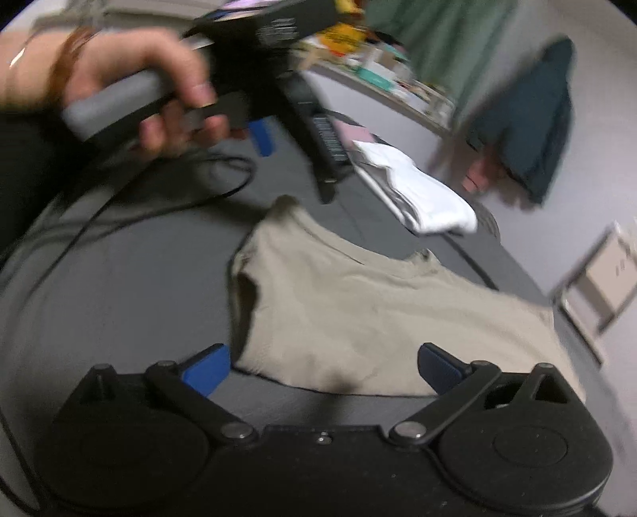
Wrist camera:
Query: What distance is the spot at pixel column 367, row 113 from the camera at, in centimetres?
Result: 100.5cm
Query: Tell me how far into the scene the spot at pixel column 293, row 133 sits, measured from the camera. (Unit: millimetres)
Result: 178mm
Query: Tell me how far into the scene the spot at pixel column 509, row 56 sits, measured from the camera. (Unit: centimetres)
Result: 103.6cm
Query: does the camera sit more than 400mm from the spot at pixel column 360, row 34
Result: yes
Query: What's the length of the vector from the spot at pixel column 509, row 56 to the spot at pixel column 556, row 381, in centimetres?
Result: 182.4cm
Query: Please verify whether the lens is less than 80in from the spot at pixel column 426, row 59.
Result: yes
